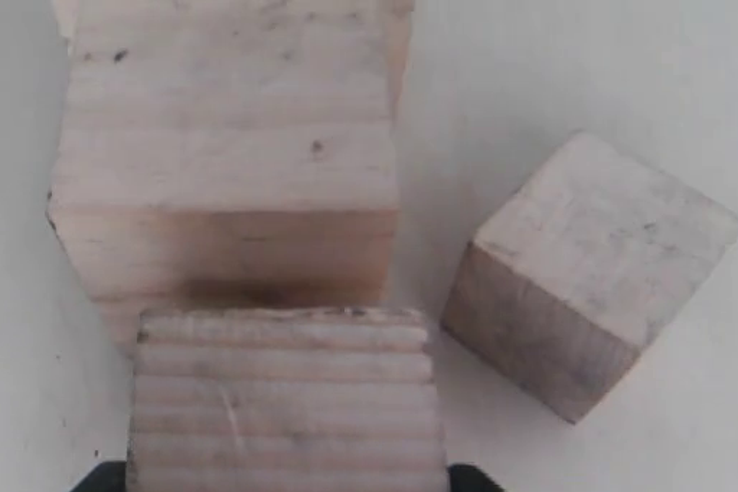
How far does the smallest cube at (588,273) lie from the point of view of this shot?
5.3 in.
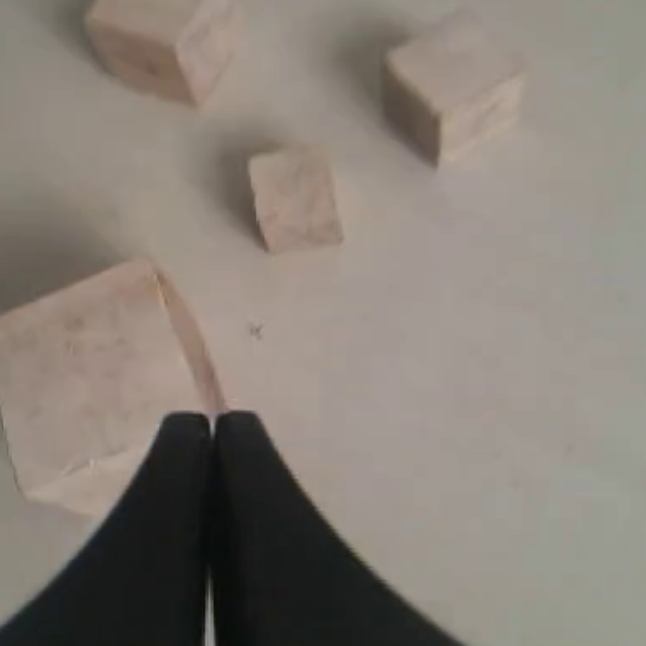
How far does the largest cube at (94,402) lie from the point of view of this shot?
12.9 in.
